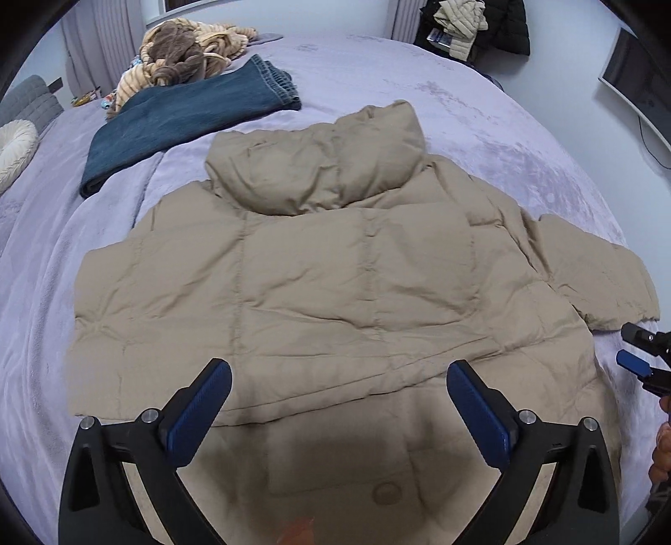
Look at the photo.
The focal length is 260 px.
Prompt: Give me the depth of the point at <170, 123>. Answer in a sentence.
Response: Relative to the camera, the point at <170, 123> sits at a depth of 32.0 centimetres.

Prompt: Which one's nearer, the point at <287, 435> or the point at <435, 330>? Answer in a sentence.
Response: Of the point at <287, 435> and the point at <435, 330>, the lower depth value goes to the point at <287, 435>.

Prompt: Which is farther out, the point at <224, 336> or the point at <383, 93>? Answer in a sentence.
Response: Out of the point at <224, 336> and the point at <383, 93>, the one further from the camera is the point at <383, 93>.

